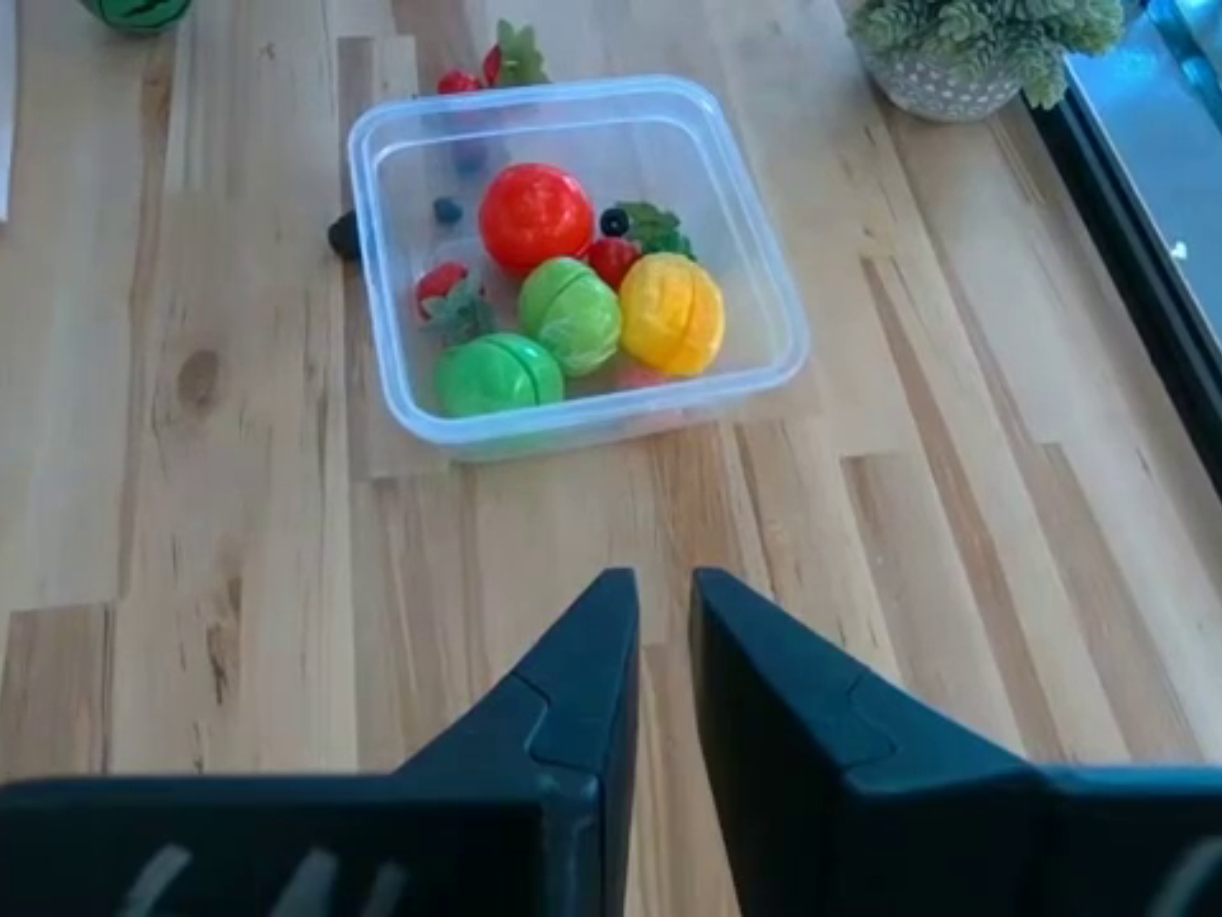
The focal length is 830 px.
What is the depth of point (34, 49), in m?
0.486
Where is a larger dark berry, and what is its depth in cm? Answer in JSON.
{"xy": [617, 225], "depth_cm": 40.0}
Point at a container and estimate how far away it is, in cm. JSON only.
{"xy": [635, 131], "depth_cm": 41.0}
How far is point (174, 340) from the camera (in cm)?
40.5
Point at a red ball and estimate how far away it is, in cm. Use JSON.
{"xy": [538, 205], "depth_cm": 38.3}
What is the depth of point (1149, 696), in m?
0.365
